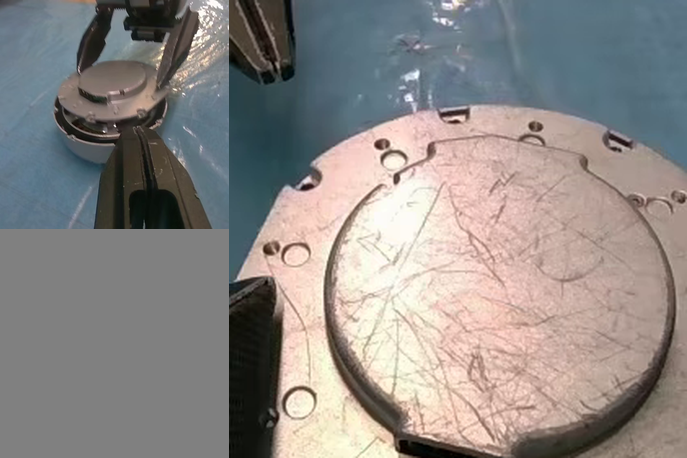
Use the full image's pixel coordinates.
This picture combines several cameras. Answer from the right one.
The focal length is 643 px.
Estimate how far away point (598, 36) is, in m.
0.228
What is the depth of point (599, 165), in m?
0.121
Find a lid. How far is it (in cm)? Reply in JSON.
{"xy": [498, 336], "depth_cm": 9.3}
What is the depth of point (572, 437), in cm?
8.6
